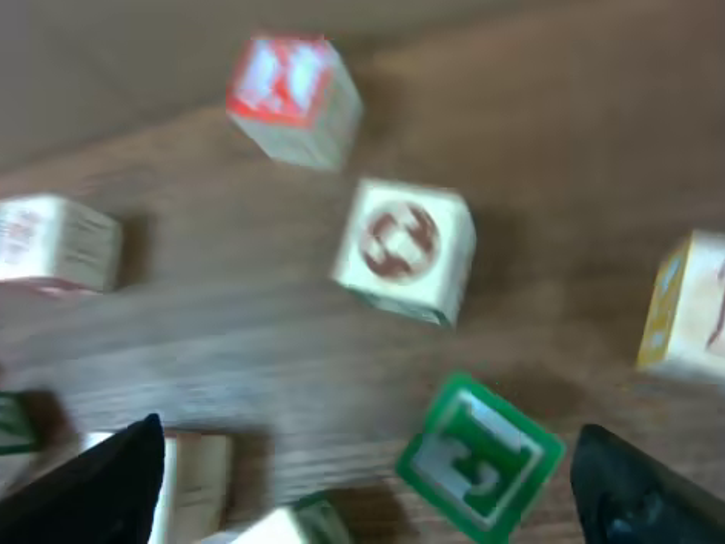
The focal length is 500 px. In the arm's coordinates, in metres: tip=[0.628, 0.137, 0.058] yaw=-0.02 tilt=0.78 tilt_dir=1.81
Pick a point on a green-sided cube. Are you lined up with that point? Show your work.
Green-sided cube: at (476, 464)
Going straight down, the gripper lands at: (401, 444)
Error right in the picture ≈ 0.018 m
Error up in the picture ≈ -0.004 m
Picture right, in the arm's axes = (cos(yaw), sin(yaw)) = (cos(-0.02), sin(-0.02)) = (1.000, -0.020)
Picture up, in the arm's axes = (-sin(yaw), cos(yaw)) = (0.020, 1.000)
Move = error right × picture right + error up × picture up = 0.018 × (1.000, -0.020) + (-0.004) × (0.020, 1.000) = (0.018, -0.004) m
New position = tip + move = (0.628, 0.137) + (0.018, -0.004) = (0.646, 0.133) m
Distance to move = √(0.018² + (-0.004)²) = 0.018 m
Lined up (within 0.02 m)? 0.018 < 0.02, so yes
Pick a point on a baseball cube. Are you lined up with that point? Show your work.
Baseball cube: at (51, 252)
Going straight down, the gripper lands at: (401, 444)
Error right in the picture ≈ -0.128 m
Error up in the picture ≈ 0.064 m
Picture right, in the arm's axes = (cos(yaw), sin(yaw)) = (cos(-0.02), sin(-0.02)) = (1.000, -0.020)
Picture up, in the arm's axes = (-sin(yaw), cos(yaw)) = (0.020, 1.000)
Move = error right × picture right + error up × picture up = -0.128 × (1.000, -0.020) + 0.064 × (0.020, 1.000) = (-0.127, 0.067) m
New position = tip + move = (0.628, 0.137) + (-0.127, 0.067) = (0.501, 0.204) m
Distance to move = √((-0.127)² + 0.067²) = 0.144 m
Lined up (within 0.02 m)? 0.144 ≥ 0.02, so no
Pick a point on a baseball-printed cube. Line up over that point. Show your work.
Baseball-printed cube: at (292, 97)
Going straight down, the gripper lands at: (401, 444)
Error right in the picture ≈ -0.036 m
Error up in the picture ≈ 0.111 m
Picture right, in the arm's axes = (cos(yaw), sin(yaw)) = (cos(-0.02), sin(-0.02)) = (1.000, -0.020)
Picture up, in the arm's axes = (-sin(yaw), cos(yaw)) = (0.020, 1.000)
Move = error right × picture right + error up × picture up = -0.036 × (1.000, -0.020) + 0.111 × (0.020, 1.000) = (-0.034, 0.112) m
New position = tip + move = (0.628, 0.137) + (-0.034, 0.112) = (0.594, 0.249) m
Distance to move = √((-0.034)² + 0.112²) = 0.117 m
Lined up to begin with (within 0.02 m)? 0.117 ≥ 0.02, so no
